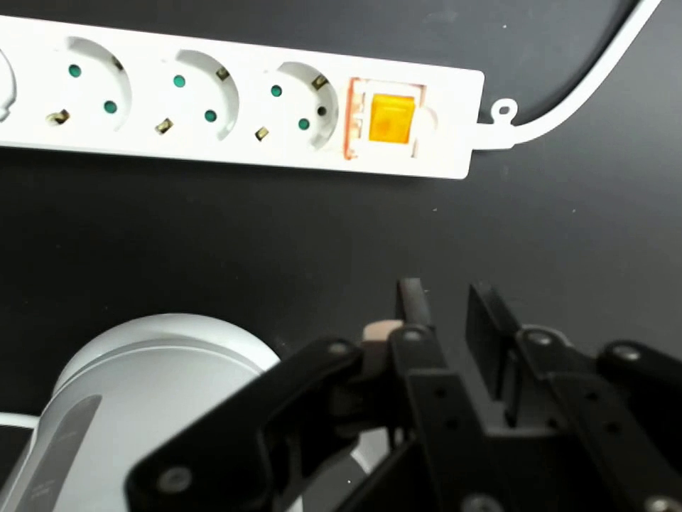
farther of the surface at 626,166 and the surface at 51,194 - the surface at 626,166
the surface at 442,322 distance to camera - 31.5 cm
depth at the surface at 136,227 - 26.8 cm
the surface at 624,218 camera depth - 31.2 cm
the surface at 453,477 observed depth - 7.4 cm
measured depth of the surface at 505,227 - 30.1 cm
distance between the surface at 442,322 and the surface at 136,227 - 18.1 cm
